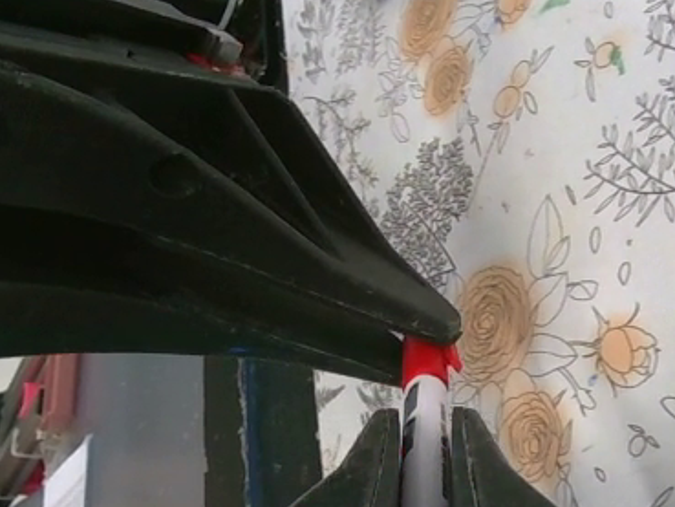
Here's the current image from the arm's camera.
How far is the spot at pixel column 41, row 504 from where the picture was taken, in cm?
About 75.6 cm

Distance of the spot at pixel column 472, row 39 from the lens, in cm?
About 27.3 cm

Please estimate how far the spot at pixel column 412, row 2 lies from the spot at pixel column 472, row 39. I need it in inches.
About 2.3 in

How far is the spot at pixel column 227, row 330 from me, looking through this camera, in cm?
About 16.2 cm

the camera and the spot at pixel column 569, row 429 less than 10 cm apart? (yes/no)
No

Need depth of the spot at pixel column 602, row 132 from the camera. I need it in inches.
About 8.0 in

